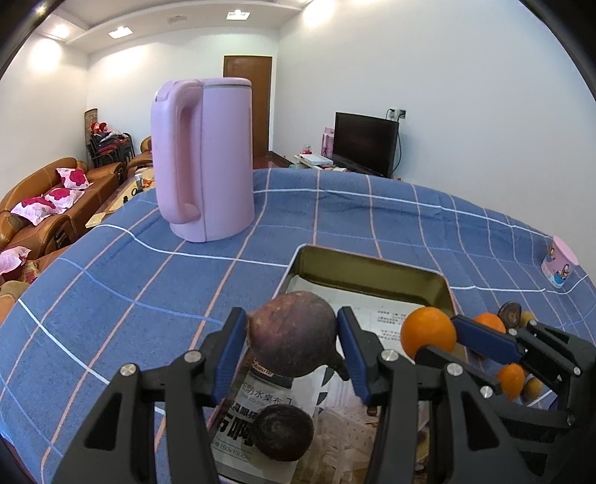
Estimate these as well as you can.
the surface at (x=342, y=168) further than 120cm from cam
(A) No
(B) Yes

(B)

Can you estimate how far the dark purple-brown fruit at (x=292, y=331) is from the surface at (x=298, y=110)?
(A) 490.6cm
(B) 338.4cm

(B)

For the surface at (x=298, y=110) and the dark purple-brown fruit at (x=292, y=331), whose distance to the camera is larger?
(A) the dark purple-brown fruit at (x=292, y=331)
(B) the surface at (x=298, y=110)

(B)

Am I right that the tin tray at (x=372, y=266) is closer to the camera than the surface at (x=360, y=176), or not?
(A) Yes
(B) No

(A)

